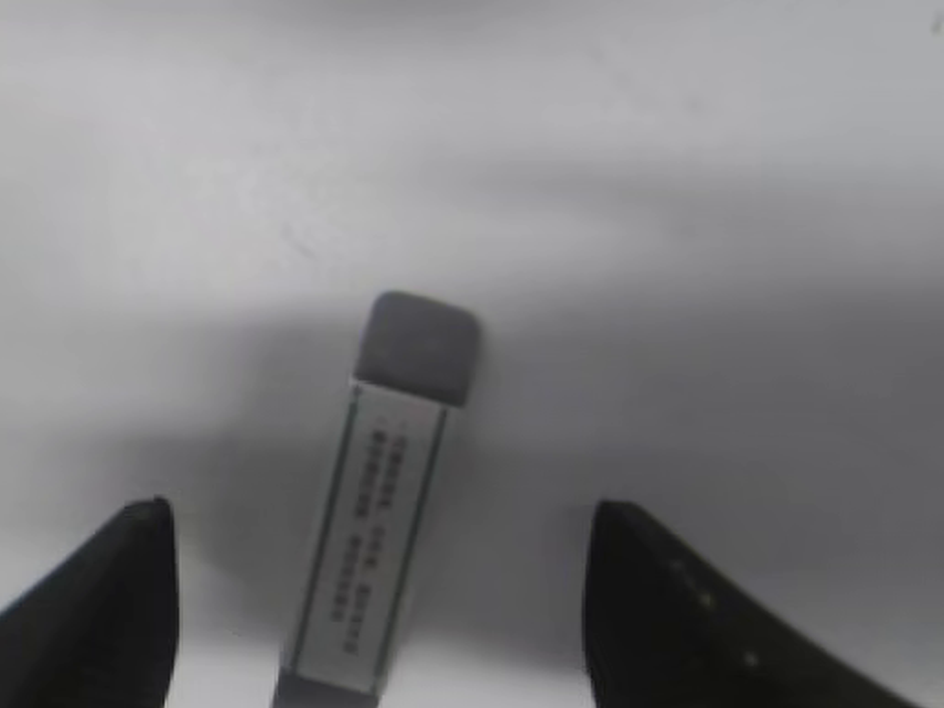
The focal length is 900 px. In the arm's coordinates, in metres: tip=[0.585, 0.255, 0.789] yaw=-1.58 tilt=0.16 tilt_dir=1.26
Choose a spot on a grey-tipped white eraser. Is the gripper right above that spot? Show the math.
Grey-tipped white eraser: pixel (377, 533)
Spot straight below the gripper: (383, 573)
Offset right in the picture ≈ -0.001 m
Offset up in the picture ≈ 0.006 m
Picture right, in the arm's axes = (cos(yaw), sin(yaw)) = (cos(-1.58), sin(-1.58)) = (-0.009, -1.000)
Picture up, in the arm's axes = (-sin(yaw), cos(yaw)) = (1.000, -0.009)
Move = offset right × picture right + offset up × picture up = -0.001 × (-0.009, -1.000) + 0.006 × (1.000, -0.009) = (0.006, 0.001) m
Goal = tip + move = (0.585, 0.255) + (0.006, 0.001) = (0.591, 0.256) m
Length of the move = √(0.006² + 0.001²) = 0.006 m
Lined up (within 0.02 m)? 0.006 < 0.02, so yes
